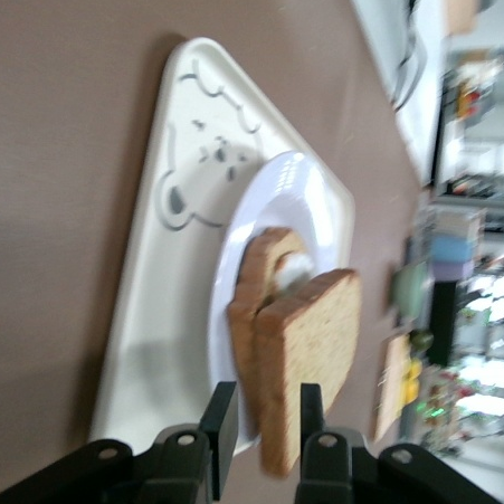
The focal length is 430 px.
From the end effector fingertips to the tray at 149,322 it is 11.1cm.
